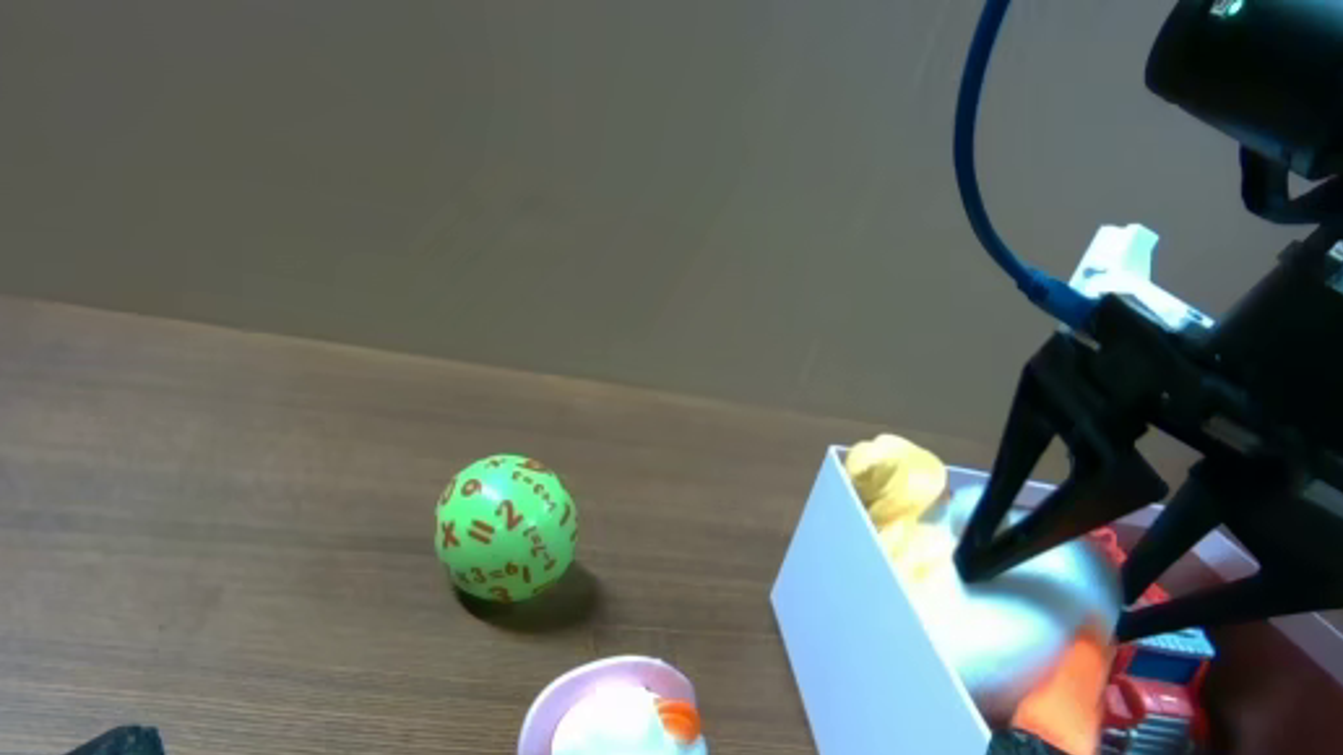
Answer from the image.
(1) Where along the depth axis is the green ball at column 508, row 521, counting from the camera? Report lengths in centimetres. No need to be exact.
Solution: about 35 cm
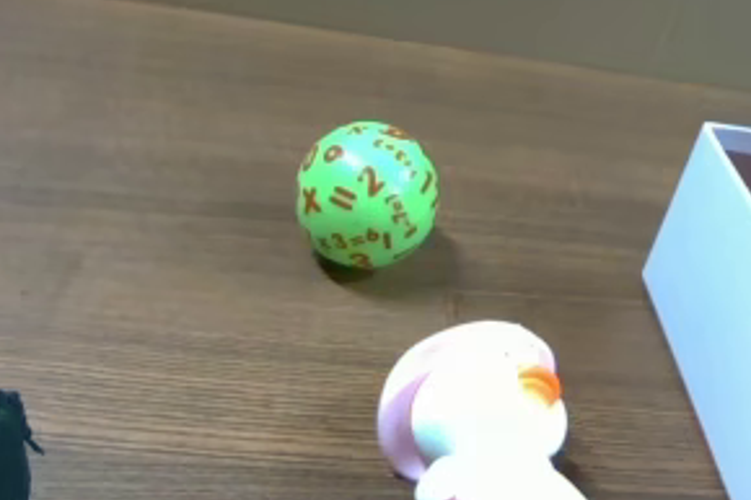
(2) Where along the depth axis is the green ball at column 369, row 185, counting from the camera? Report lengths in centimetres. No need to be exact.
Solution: about 35 cm
